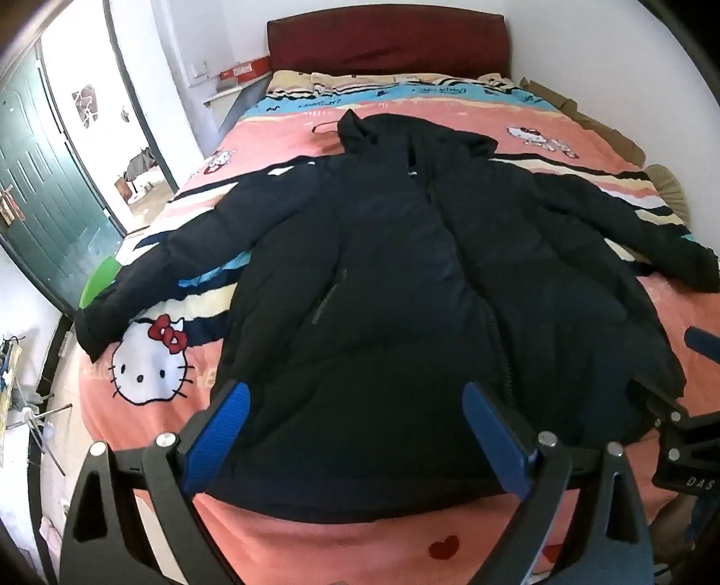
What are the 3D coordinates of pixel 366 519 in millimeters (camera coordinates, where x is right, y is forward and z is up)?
(7, 130, -129)

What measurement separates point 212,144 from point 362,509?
5.394ft

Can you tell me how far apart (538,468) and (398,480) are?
96 mm

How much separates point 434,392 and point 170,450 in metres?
0.143

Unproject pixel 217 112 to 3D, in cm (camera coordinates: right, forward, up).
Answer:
(-77.3, 114.3, 108.2)

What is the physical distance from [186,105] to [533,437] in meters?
1.594

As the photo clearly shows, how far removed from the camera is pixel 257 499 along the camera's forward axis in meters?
0.134

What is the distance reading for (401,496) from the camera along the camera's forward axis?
128mm

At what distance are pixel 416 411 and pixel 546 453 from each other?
3.98 inches

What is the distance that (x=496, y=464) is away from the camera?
73mm

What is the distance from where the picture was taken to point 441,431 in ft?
0.475

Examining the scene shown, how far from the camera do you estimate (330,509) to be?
12.9 cm

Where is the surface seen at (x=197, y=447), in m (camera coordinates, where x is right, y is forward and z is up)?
(-0.048, 0.066, -0.043)

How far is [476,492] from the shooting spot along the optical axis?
127 millimetres

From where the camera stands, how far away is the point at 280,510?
0.133 m

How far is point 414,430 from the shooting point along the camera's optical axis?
146mm

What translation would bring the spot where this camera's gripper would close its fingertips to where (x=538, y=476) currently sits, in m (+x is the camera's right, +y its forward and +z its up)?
(0.049, -0.080, -0.010)

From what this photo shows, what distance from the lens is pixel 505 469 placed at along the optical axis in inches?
2.63

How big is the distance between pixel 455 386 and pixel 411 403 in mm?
30

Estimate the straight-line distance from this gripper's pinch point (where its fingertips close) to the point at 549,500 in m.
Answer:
0.102
